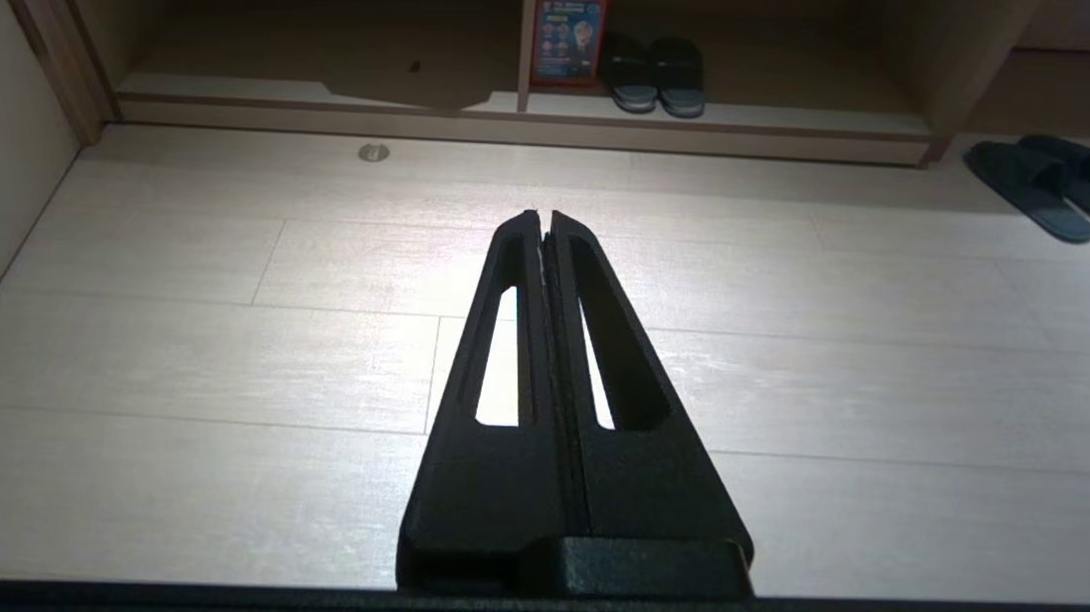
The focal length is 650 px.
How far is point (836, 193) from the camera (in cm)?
120.3
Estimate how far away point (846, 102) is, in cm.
128.3
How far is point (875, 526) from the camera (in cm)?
75.8
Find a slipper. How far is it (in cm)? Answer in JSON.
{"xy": [1021, 172], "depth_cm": 119.9}
